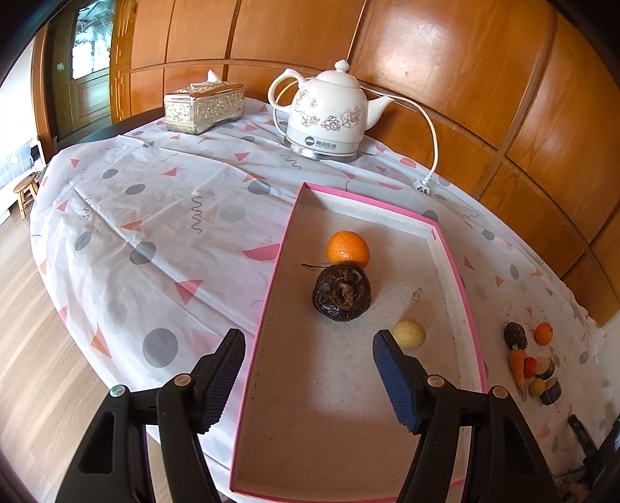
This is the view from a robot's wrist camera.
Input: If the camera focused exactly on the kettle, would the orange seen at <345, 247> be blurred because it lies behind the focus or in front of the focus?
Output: in front of the focus
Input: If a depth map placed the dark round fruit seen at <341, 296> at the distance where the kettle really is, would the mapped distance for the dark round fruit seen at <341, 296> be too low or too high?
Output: too high
